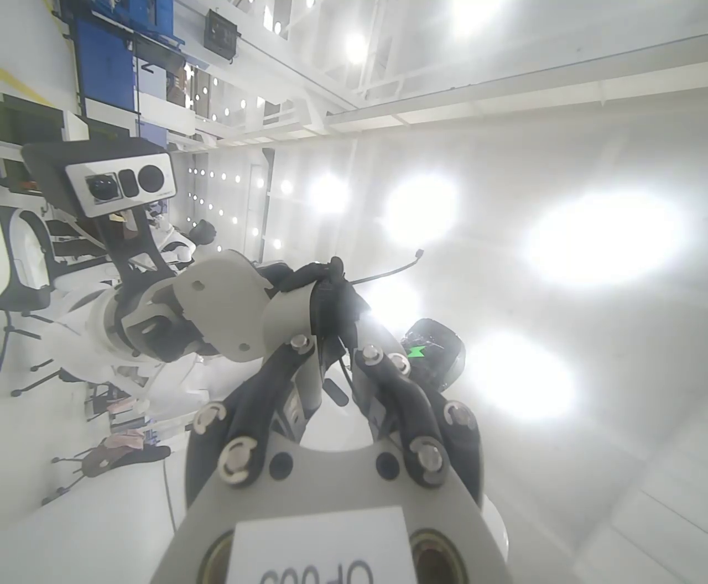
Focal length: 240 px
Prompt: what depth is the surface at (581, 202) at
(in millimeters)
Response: 2578

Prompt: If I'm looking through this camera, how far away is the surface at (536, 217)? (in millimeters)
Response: 2867

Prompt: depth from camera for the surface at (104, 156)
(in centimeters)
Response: 13.8

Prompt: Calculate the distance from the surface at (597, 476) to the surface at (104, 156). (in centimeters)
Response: 454.2

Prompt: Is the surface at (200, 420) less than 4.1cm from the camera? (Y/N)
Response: N

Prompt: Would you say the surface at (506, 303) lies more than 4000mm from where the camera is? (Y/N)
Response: N

